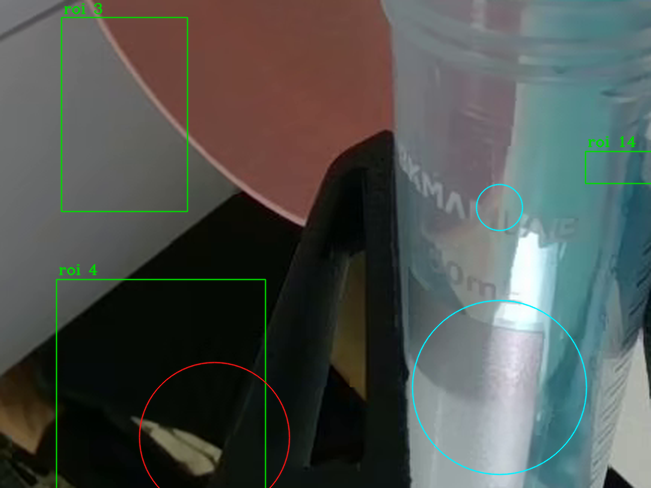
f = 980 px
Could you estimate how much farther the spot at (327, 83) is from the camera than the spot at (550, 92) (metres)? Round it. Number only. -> 0.19
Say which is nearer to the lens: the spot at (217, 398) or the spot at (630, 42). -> spot at (630, 42)
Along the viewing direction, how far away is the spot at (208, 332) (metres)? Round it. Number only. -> 1.10
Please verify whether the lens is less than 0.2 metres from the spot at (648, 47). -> yes
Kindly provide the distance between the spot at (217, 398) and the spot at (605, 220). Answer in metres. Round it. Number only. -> 1.01
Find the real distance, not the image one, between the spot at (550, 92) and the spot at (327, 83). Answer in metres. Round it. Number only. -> 0.20
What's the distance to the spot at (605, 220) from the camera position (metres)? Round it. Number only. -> 0.10
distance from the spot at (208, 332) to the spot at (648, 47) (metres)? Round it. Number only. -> 1.03
